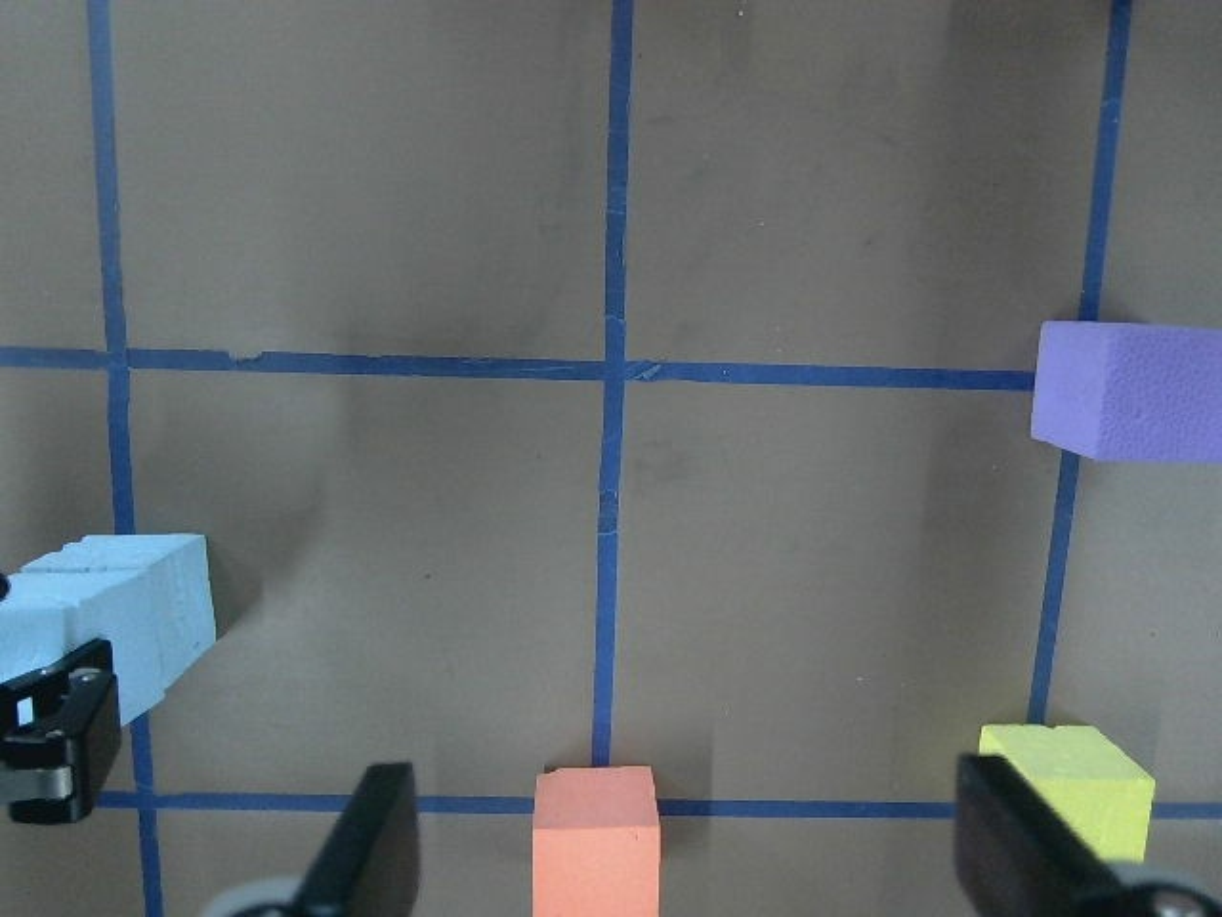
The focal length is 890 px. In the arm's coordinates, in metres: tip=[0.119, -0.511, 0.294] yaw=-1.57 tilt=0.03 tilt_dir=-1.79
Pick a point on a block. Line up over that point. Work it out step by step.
Block: at (596, 812)
Spot straight below the gripper: (624, 503)
Error right in the picture ≈ -0.018 m
Error up in the picture ≈ -0.149 m
Picture right, in the arm's axes = (cos(yaw), sin(yaw)) = (cos(-1.57), sin(-1.57)) = (0.001, -1.000)
Picture up, in the arm's axes = (-sin(yaw), cos(yaw)) = (1.000, 0.001)
Move = error right * picture right + error up * picture up = -0.018 * (0.001, -1.000) + (-0.149) * (1.000, 0.001) = (-0.149, 0.018) m
Goal = tip + move = (0.119, -0.511) + (-0.149, 0.018) = (-0.030, -0.493) m
Distance to move = sqrt((-0.149)^2 + 0.018^2) = 0.150 m
Lined up before the move (within 0.02 m)? 0.150 >= 0.02, so no
